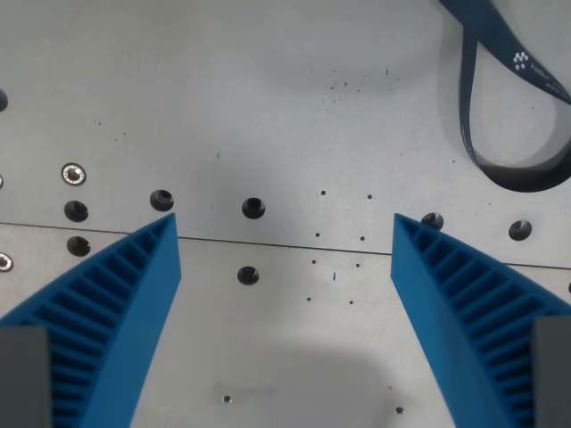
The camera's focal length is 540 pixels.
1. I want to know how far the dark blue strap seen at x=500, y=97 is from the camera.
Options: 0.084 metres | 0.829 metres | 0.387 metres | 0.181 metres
0.387 metres
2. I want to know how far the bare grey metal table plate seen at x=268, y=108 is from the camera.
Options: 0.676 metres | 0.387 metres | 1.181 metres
0.387 metres
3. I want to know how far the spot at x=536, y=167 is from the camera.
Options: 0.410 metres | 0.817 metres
0.410 metres
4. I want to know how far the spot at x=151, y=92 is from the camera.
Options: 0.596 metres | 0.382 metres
0.382 metres
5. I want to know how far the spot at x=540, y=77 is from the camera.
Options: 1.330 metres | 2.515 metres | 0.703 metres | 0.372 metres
0.372 metres
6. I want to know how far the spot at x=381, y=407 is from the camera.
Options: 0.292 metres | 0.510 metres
0.510 metres
